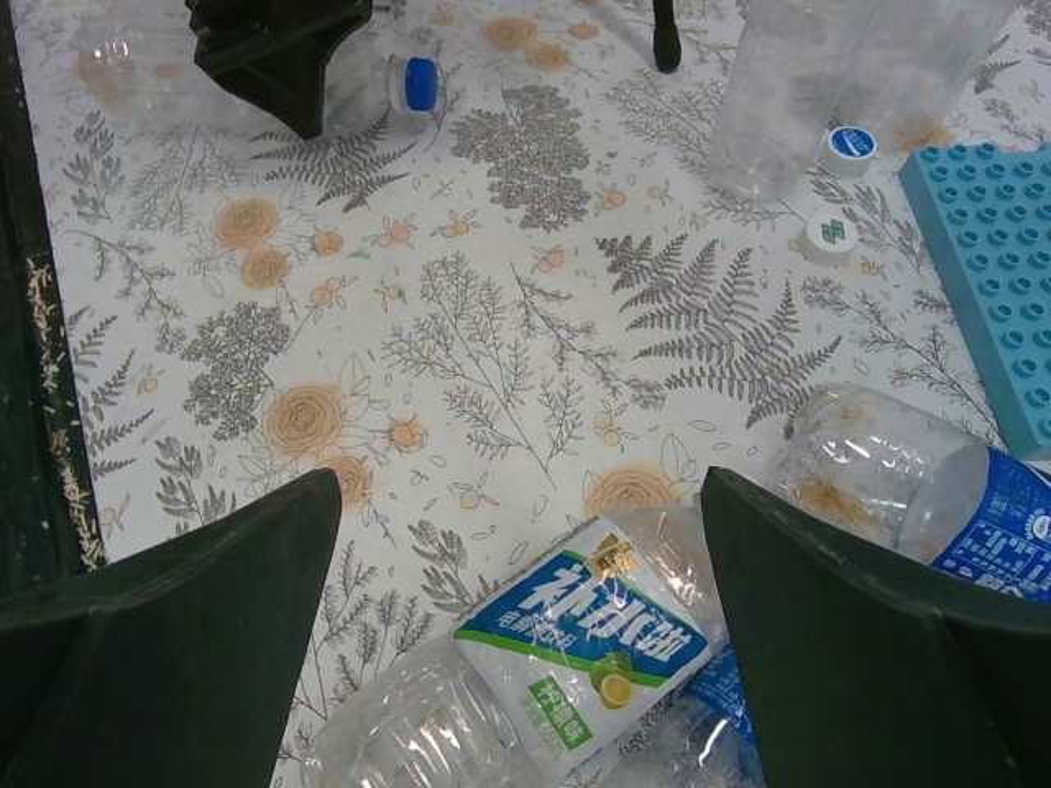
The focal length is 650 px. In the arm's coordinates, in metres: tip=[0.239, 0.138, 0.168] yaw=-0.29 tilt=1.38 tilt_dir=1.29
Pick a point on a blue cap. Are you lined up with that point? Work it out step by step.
Blue cap: pixel (421, 73)
Where the gripper would land if lowered straight down: (529, 580)
Error right in the picture ≈ -0.070 m
Error up in the picture ≈ 0.321 m
Picture right, in the arm's axes = (cos(yaw), sin(yaw)) = (cos(-0.29), sin(-0.29)) = (0.958, -0.286)
Picture up, in the arm's axes = (-sin(yaw), cos(yaw)) = (0.286, 0.958)
Move = error right · picture right + error up · picture up = -0.070 · (0.958, -0.286) + 0.321 · (0.286, 0.958) = (0.025, 0.328) m
Goal = tip + move = (0.239, 0.138) + (0.025, 0.328) = (0.264, 0.466) m
Length of the move = √(0.025² + 0.328²) = 0.329 m
Lined up (within 0.02 m)? 0.329 ≥ 0.02, so no
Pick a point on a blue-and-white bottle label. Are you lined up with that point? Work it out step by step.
Blue-and-white bottle label: pixel (1002, 554)
Where the gripper would land if lowered straight down: (529, 580)
Error right in the picture ≈ 0.176 m
Error up in the picture ≈ 0.011 m
Picture right, in the arm's axes = (cos(yaw), sin(yaw)) = (cos(-0.29), sin(-0.29)) = (0.958, -0.286)
Picture up, in the arm's axes = (-sin(yaw), cos(yaw)) = (0.286, 0.958)
Move = error right · picture right + error up · picture up = 0.176 · (0.958, -0.286) + 0.011 · (0.286, 0.958) = (0.172, -0.040) m
Goal = tip + move = (0.239, 0.138) + (0.172, -0.040) = (0.411, 0.098) m
Length of the move = √(0.172² + (-0.040)²) = 0.177 m
Lined up (within 0.02 m)? 0.177 ≥ 0.02, so no
